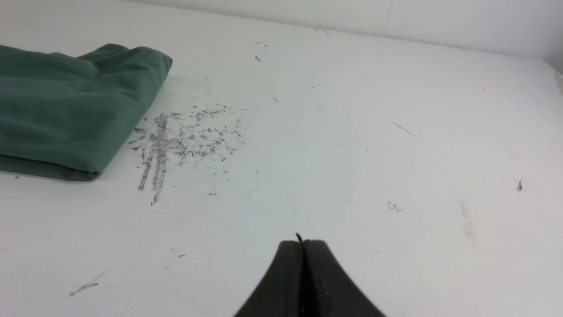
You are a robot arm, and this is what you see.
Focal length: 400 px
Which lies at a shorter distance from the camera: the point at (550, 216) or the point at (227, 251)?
The point at (227, 251) is closest.
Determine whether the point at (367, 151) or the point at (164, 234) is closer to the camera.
Closer: the point at (164, 234)
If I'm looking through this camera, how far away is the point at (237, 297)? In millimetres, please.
About 264 mm from the camera.
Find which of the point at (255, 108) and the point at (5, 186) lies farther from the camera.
It's the point at (255, 108).
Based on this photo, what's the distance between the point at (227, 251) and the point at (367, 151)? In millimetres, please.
~201 mm
